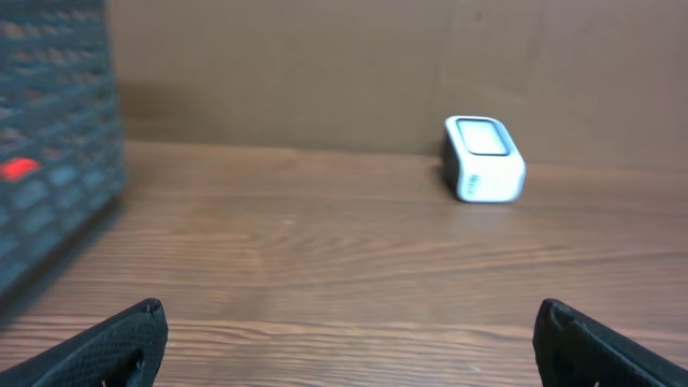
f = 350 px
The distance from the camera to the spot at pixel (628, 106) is 60.0 cm.
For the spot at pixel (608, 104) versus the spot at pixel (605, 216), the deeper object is the spot at pixel (608, 104).
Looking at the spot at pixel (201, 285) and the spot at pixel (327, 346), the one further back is the spot at pixel (201, 285).
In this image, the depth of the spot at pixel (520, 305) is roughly 33.3 cm.
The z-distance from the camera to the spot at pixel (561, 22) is 53.3 cm.
